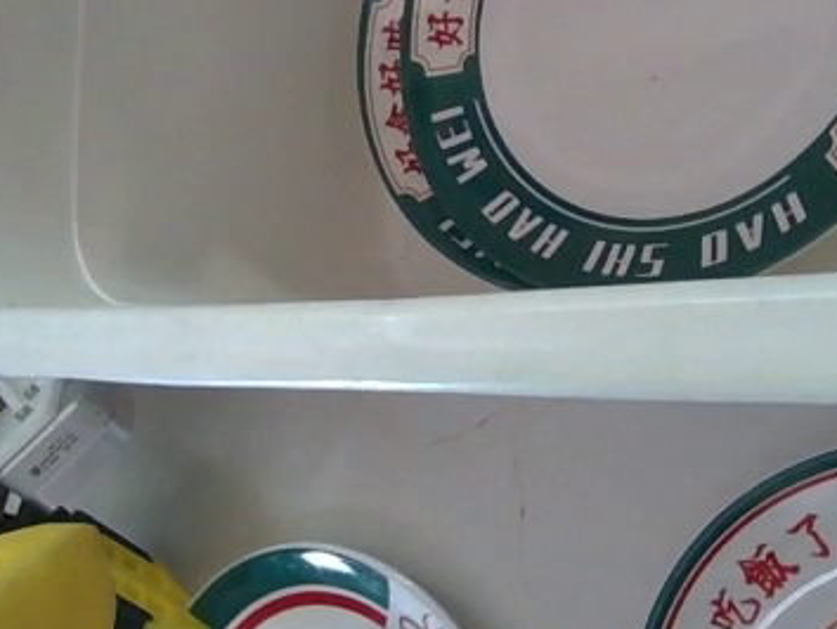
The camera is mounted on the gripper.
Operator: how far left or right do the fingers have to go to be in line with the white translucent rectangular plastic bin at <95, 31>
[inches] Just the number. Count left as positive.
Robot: 4.6
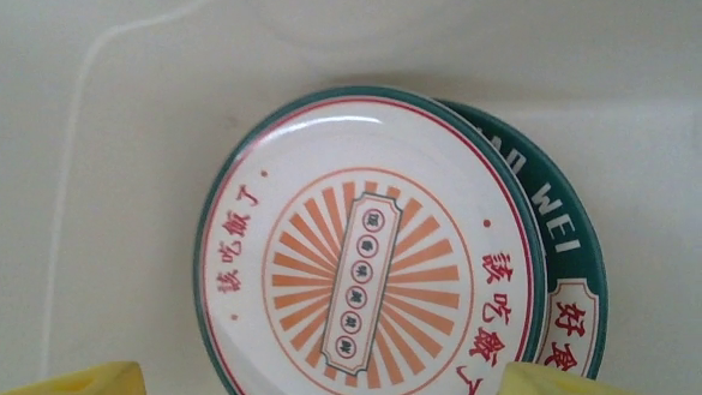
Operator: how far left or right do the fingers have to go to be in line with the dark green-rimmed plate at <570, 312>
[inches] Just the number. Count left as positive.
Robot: -3.8
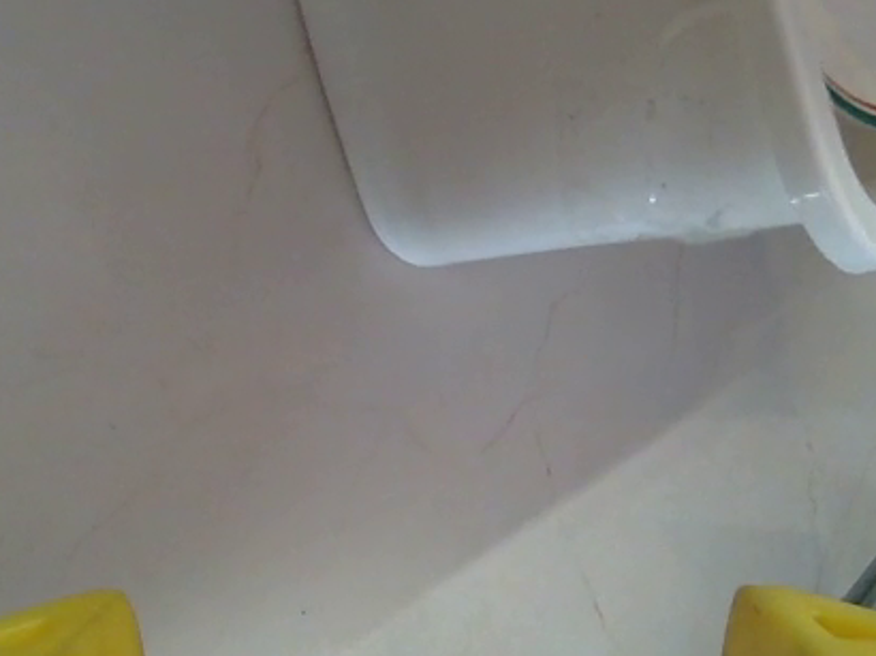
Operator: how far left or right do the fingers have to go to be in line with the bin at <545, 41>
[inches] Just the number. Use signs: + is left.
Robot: -1.3
